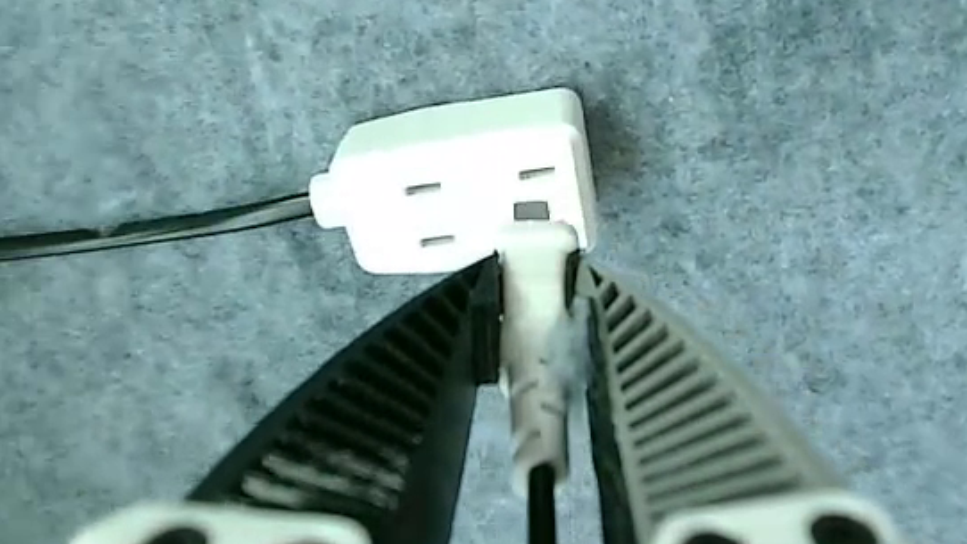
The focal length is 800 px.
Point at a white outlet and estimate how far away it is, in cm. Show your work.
Position in the image: (452, 177)
Endpoints: (313, 208), (590, 166)
Span in pixels = sqrt((590 - 313)^2 + (208 - 166)^2) = 280 px
Actual span ≈ 5.7 cm
Distance from the camera = focal length * actual span / span in pixels = 800 * 5.7 / 280 = 16.3 cm
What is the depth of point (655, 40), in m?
0.159
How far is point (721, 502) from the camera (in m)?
0.079
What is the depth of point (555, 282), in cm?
12.6
